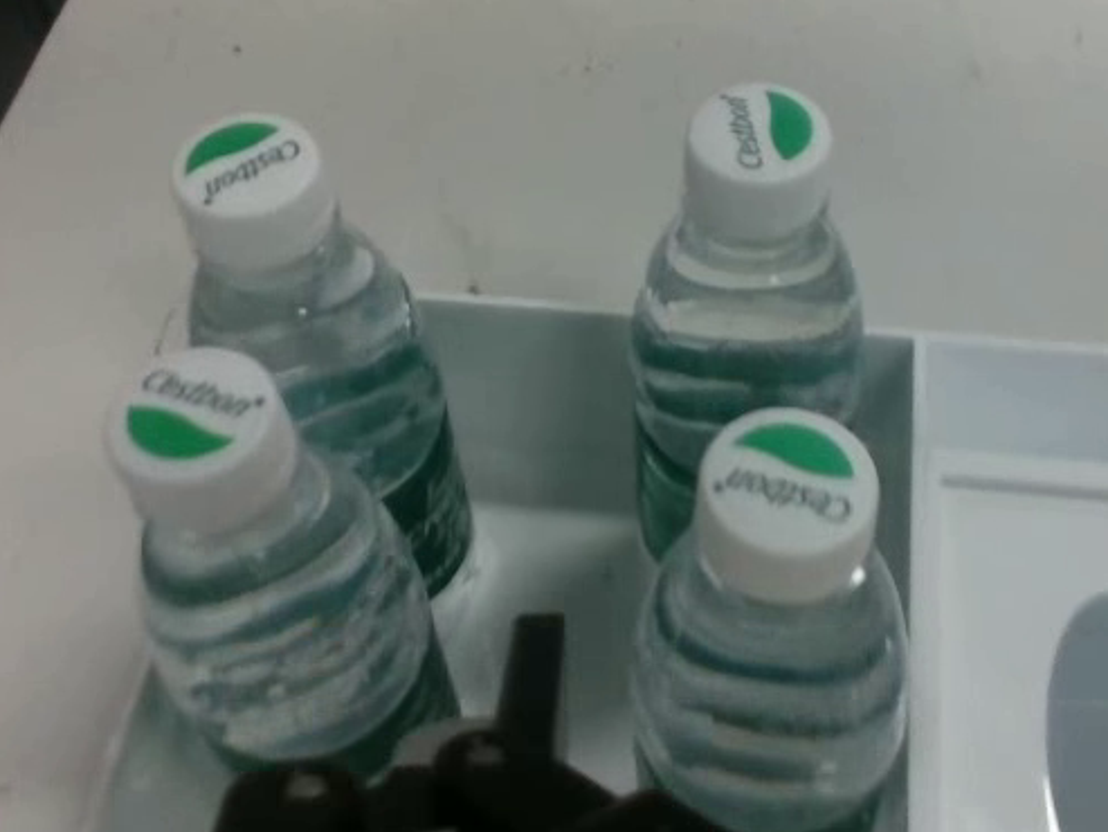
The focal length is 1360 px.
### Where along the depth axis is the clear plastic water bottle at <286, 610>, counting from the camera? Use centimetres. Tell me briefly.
Maybe 27 centimeters.

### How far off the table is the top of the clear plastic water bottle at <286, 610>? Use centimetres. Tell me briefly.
Its top is 19 centimeters up.

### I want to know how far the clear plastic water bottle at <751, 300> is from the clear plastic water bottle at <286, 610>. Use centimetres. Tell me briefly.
I'd say 12 centimeters.

